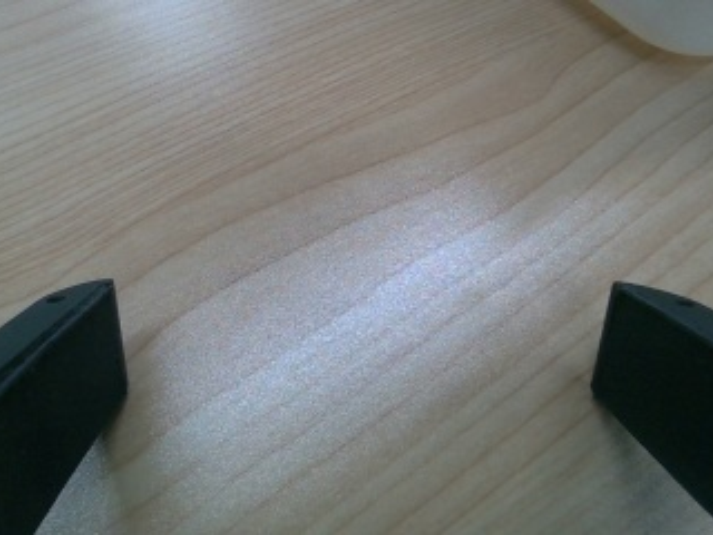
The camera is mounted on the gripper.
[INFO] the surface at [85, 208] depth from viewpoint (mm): 111
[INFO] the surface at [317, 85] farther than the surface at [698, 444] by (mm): 62
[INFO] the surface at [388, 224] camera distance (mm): 114
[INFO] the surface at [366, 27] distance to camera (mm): 143
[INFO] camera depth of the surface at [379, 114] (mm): 129
